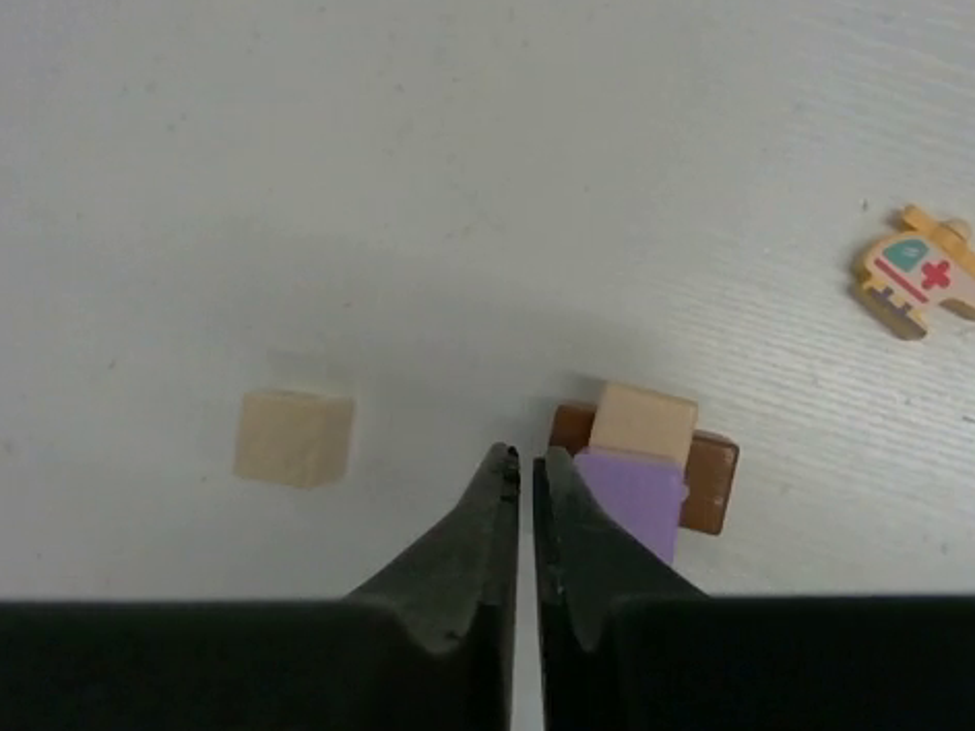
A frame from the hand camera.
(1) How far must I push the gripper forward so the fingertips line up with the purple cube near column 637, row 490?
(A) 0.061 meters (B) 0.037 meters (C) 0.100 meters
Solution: B
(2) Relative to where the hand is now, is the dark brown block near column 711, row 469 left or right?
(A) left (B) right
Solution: B
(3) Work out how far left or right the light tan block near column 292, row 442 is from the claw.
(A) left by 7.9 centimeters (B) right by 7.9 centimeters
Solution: A
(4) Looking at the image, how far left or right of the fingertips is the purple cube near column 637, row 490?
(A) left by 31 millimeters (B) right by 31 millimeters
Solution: B
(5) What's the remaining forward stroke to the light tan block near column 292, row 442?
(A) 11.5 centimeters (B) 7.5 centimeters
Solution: B
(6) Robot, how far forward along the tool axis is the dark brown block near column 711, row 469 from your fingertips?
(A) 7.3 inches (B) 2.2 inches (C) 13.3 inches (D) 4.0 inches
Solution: B
